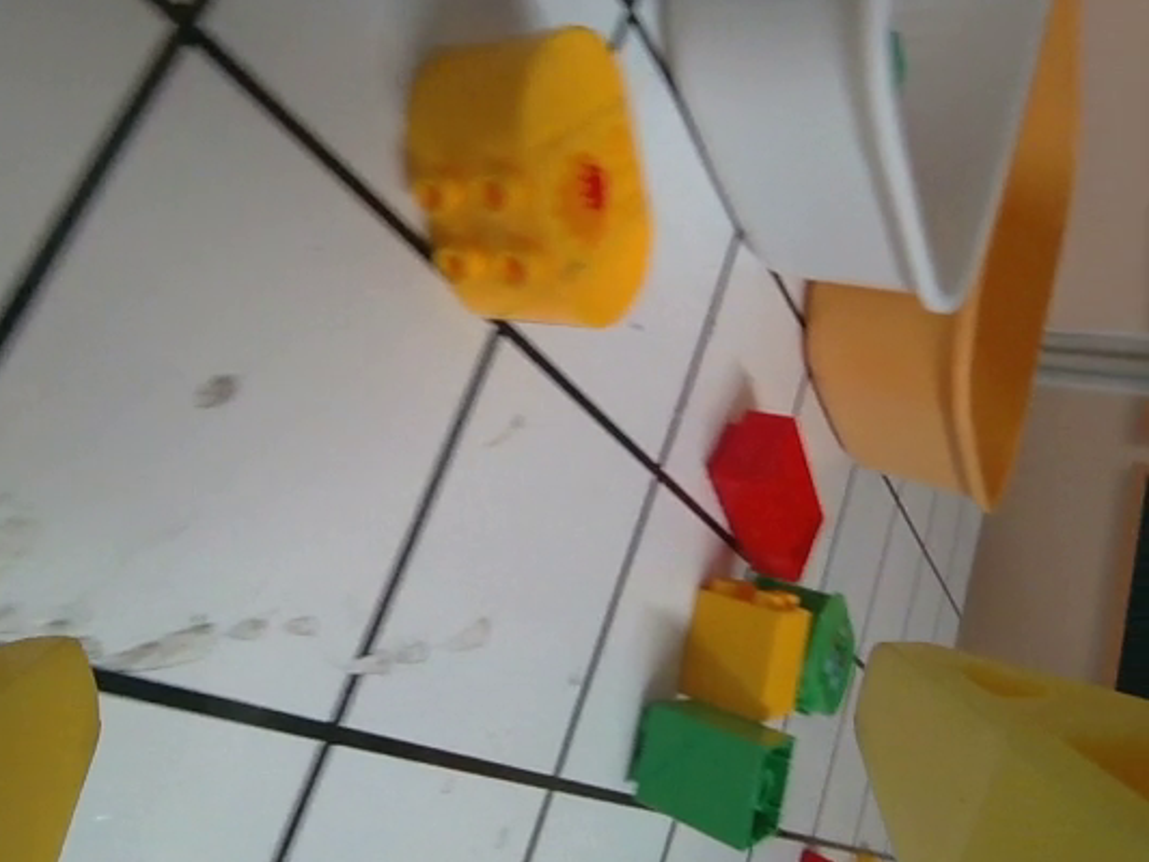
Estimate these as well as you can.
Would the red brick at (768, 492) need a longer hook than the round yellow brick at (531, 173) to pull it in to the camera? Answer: Yes
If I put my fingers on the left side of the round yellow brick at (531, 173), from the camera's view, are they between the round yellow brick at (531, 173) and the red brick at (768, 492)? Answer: No
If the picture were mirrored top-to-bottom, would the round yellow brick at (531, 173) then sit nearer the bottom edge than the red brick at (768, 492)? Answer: Yes
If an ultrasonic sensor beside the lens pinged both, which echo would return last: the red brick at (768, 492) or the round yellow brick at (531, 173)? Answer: The red brick
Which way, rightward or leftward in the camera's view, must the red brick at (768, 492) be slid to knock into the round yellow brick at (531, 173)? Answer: Leftward
